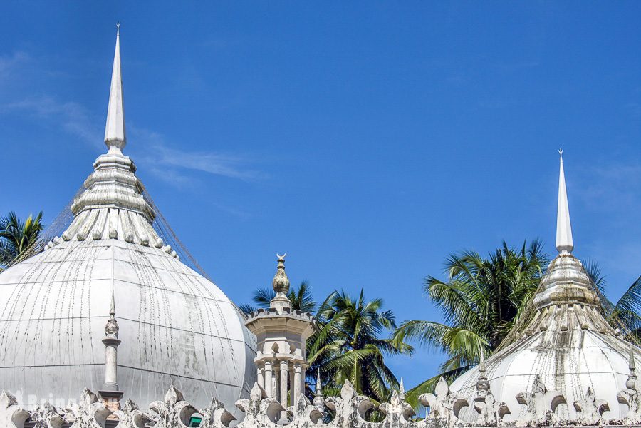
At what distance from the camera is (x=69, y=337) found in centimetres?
3059

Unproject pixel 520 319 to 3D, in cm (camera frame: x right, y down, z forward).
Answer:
(479, 251, 3466)

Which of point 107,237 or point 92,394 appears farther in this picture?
point 107,237

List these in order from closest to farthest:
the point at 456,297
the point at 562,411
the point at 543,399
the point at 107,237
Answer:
the point at 543,399 → the point at 562,411 → the point at 107,237 → the point at 456,297

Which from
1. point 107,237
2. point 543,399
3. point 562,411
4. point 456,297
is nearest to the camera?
point 543,399

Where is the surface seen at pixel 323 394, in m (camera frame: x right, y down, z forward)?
(0.09, 4.90, 39.38)

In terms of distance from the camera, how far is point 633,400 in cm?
2003

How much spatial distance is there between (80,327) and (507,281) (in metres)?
15.0

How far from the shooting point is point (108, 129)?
37219mm

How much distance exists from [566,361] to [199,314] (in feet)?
26.5

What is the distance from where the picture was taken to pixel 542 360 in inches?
1225

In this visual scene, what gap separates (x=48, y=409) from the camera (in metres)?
20.9

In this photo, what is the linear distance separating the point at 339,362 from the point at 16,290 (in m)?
11.7

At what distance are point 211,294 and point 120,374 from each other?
3.95m

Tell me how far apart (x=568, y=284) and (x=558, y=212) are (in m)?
2.46

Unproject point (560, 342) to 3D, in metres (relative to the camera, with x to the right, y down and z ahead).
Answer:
(5.31, 2.83, 32.03)

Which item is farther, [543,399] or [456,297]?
[456,297]

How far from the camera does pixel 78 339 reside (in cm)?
3058

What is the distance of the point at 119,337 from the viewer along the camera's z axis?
3025 cm

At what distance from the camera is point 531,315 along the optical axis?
3425 cm

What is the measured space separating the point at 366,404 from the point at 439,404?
1.04m

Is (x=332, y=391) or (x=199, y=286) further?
(x=332, y=391)

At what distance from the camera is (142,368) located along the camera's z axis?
30.4 meters
